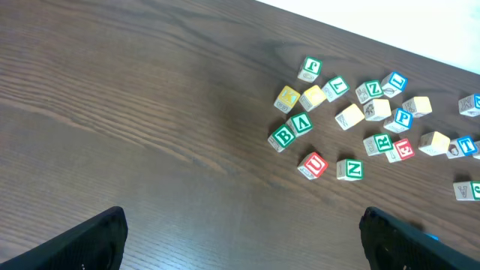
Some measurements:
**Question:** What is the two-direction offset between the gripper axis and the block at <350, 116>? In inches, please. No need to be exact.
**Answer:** right by 7, then down by 3

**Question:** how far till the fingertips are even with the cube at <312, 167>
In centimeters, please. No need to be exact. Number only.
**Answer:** 25

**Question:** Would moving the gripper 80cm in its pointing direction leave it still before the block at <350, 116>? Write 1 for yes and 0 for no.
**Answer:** 0

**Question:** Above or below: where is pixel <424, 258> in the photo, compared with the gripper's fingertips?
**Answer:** below

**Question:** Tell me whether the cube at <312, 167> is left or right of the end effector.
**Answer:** right

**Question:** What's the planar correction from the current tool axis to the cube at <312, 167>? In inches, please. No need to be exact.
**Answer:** right by 4, then down by 5

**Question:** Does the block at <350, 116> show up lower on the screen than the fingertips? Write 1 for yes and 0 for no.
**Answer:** 0

